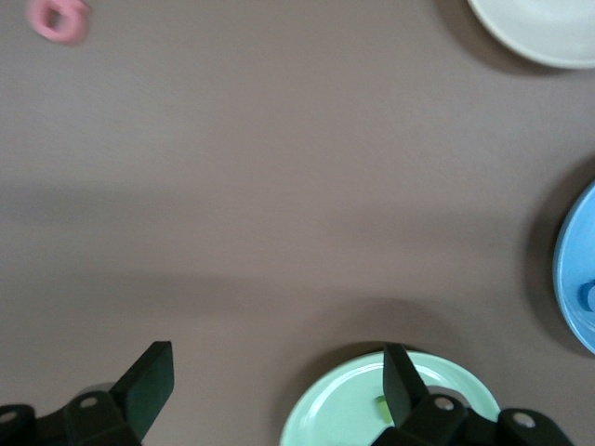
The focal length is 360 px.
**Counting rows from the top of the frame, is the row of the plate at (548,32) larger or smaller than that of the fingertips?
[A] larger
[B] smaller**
[B]

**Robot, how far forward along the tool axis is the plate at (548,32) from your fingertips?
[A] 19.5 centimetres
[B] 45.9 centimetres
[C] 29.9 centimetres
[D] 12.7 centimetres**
[D]

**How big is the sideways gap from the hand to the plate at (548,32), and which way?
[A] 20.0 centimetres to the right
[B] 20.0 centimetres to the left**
[A]

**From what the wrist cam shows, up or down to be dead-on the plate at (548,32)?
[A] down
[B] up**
[B]

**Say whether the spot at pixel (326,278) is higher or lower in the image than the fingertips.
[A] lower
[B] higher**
[B]

